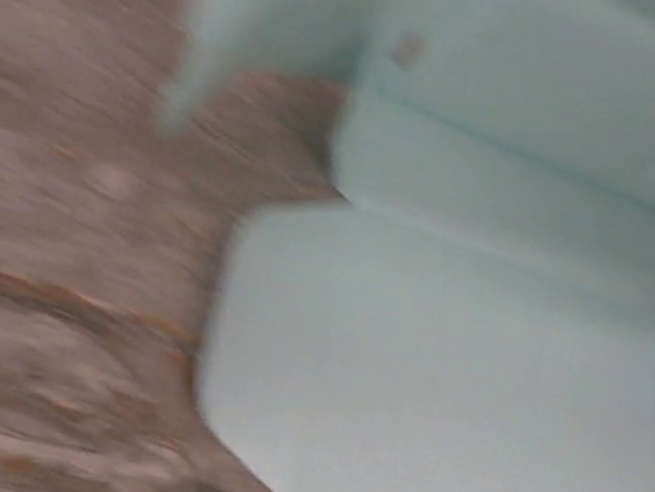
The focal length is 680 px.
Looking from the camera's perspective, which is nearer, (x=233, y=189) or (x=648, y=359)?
(x=233, y=189)

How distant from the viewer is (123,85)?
217 millimetres

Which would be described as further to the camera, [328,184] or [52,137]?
[328,184]

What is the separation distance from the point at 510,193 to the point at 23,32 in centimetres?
17.5

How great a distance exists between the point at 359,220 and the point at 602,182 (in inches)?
4.19

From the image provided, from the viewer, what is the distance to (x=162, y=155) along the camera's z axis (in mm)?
215

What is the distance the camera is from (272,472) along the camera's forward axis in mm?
199

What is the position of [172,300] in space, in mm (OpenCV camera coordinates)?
(-46, 16, 203)

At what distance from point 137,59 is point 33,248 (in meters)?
0.070

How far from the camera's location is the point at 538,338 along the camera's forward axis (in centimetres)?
24.6

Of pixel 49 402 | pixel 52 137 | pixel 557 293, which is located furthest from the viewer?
pixel 557 293

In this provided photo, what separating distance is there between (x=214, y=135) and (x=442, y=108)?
0.082m

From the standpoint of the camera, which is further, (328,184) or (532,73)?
(328,184)

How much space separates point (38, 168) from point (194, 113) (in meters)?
0.051

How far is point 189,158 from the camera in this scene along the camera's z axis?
0.218 m

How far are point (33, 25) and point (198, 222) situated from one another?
78 millimetres

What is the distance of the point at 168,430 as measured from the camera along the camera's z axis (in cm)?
19.2

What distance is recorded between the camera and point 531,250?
257 millimetres

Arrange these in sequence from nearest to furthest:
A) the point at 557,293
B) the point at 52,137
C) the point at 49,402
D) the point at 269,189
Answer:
the point at 49,402 → the point at 52,137 → the point at 269,189 → the point at 557,293

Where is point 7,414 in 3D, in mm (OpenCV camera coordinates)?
(-85, 45, 178)

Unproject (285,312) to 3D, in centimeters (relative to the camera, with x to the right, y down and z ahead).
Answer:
(-1.3, 2.1, 21.5)

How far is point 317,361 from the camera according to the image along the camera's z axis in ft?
0.701

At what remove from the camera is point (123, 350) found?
194mm
